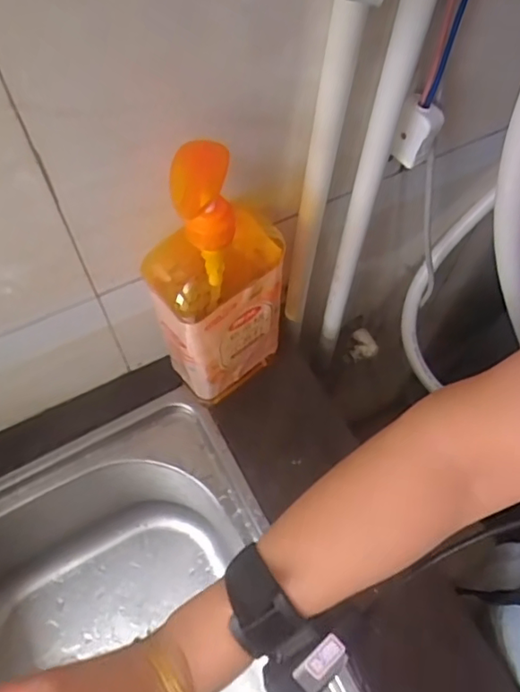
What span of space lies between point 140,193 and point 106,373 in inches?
9.11

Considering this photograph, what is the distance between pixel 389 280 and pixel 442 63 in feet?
1.164

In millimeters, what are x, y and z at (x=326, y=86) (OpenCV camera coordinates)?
(41, -159, 344)

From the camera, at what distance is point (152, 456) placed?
56.6 cm

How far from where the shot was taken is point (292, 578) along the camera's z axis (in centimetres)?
32.6

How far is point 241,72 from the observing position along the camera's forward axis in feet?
1.101

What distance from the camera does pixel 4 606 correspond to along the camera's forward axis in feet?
2.161

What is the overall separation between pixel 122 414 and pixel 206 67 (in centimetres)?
35.5

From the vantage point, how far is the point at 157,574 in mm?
690

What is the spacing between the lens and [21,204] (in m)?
0.334

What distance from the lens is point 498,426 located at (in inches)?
10.96

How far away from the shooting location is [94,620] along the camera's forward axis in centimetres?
66.6

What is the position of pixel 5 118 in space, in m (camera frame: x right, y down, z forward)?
(-0.126, -0.113, 0.282)

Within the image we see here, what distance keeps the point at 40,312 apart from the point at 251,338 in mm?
165

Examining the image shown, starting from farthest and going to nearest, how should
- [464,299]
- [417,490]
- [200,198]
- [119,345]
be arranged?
[464,299] > [119,345] > [200,198] > [417,490]

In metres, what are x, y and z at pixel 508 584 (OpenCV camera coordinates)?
(0.216, 0.206, 0.512)

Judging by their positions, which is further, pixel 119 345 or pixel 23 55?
pixel 119 345

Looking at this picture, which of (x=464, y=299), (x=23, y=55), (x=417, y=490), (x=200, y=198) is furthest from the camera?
(x=464, y=299)

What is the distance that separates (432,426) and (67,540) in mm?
509

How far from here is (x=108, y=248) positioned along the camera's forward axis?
16.12 inches

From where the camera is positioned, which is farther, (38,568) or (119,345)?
(38,568)

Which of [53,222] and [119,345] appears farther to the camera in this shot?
[119,345]

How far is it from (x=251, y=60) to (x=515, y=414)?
0.795ft
